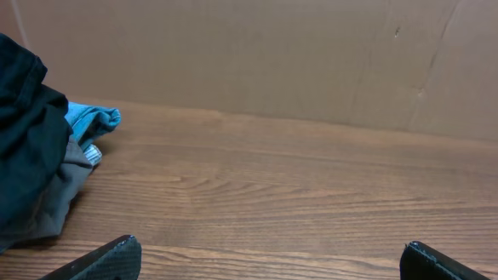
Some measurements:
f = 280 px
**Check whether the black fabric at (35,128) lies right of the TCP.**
No.

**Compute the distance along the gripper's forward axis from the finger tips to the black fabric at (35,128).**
Around 152 millimeters.

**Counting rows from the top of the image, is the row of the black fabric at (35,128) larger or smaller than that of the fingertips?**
Smaller.

